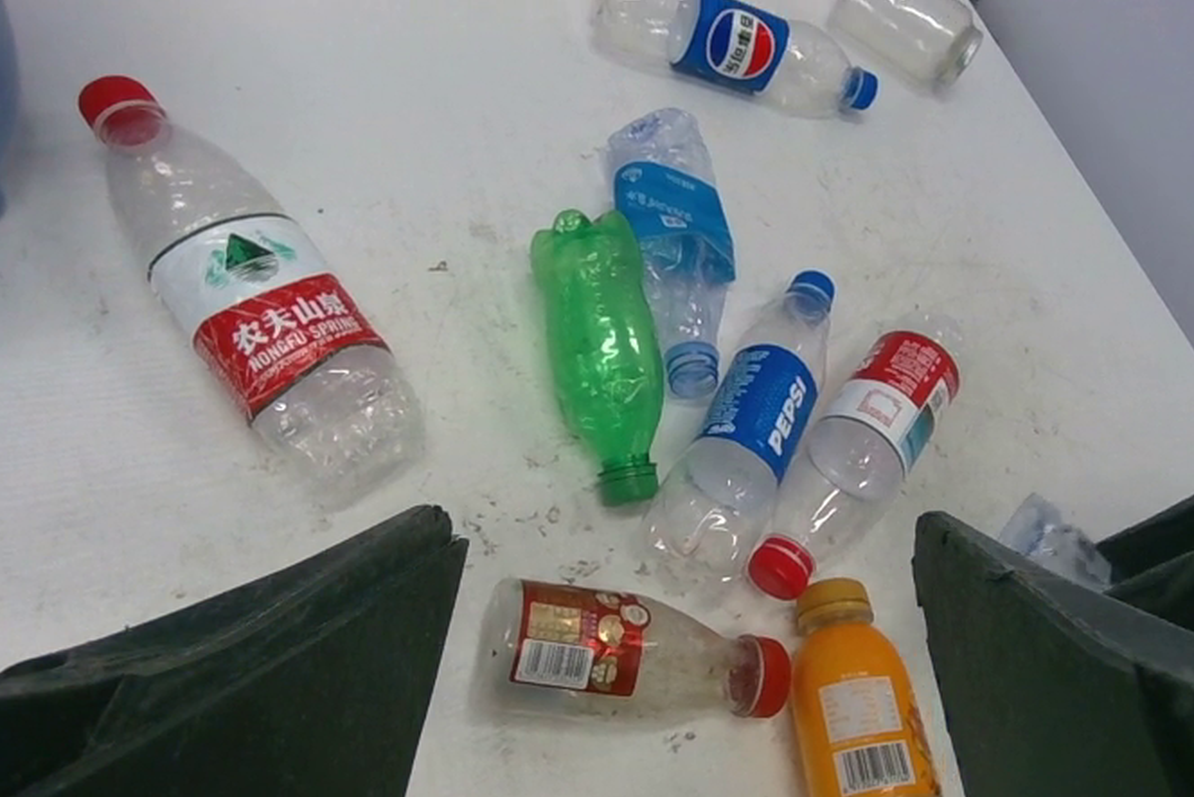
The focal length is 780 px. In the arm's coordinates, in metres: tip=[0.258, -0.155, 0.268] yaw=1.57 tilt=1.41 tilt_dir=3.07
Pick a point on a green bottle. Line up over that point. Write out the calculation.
Green bottle: pixel (599, 355)
Going straight down, the gripper lands at: (469, 719)
Gap right in the image ≈ 0.031 m
Gap up in the image ≈ 0.176 m
Image right, in the arm's axes = (cos(yaw), sin(yaw)) = (cos(1.57), sin(1.57)) = (0.001, 1.000)
Image up, in the arm's axes = (-sin(yaw), cos(yaw)) = (-1.000, 0.001)
Move = gap right × image right + gap up × image up = 0.031 × (0.001, 1.000) + 0.176 × (-1.000, 0.001) = (-0.176, 0.031) m
Target = tip + move = (0.258, -0.155) + (-0.176, 0.031) = (0.082, -0.124) m
Distance to move = √((-0.176)² + 0.031²) = 0.179 m
Lined up before moving (within 0.02 m)? 0.179 ≥ 0.02, so no
